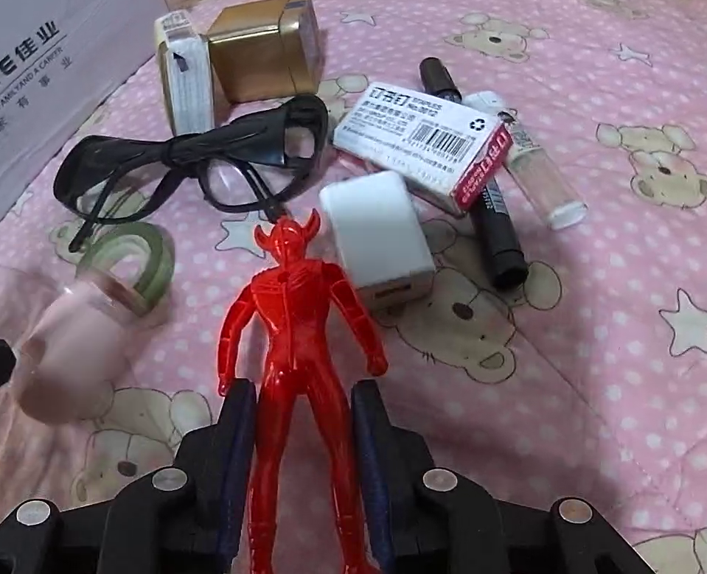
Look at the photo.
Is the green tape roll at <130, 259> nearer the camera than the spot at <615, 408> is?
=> nope
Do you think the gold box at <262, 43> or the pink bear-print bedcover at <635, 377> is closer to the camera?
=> pink bear-print bedcover
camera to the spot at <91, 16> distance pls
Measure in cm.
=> 23.4
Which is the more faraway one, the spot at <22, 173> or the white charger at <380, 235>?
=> spot at <22, 173>
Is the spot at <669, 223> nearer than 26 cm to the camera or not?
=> yep
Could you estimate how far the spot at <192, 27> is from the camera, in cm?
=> 20.0
